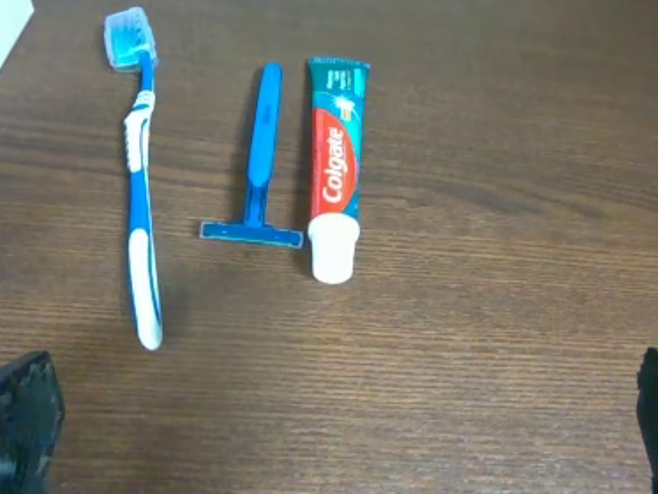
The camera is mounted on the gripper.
> I'm trying to aim at the toothbrush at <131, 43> — tell me the sideways and up/down shift.
left 110 mm, up 9 mm
> Side offset from my fingertips to the blue razor at <253, 230>?
left 37 mm
> How far must the jaws travel forward to reach the level of the blue razor at <253, 230>?
146 mm
> Give the along-axis distance from the fingertip plane to the toothbrush.
232 mm
